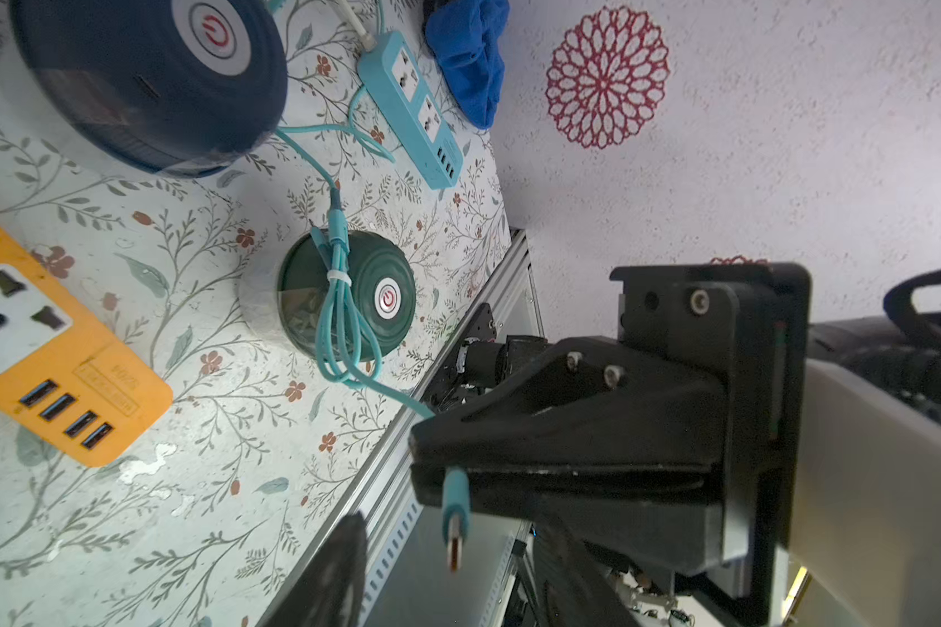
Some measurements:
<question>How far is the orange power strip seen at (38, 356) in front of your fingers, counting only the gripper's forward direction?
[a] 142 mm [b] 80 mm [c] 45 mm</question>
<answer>b</answer>
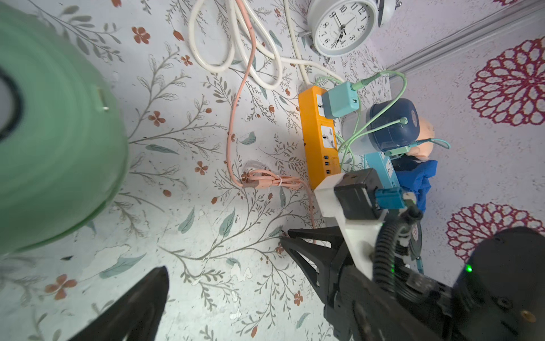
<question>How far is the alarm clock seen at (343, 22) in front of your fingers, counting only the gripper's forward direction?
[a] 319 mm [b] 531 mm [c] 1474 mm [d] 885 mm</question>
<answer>a</answer>
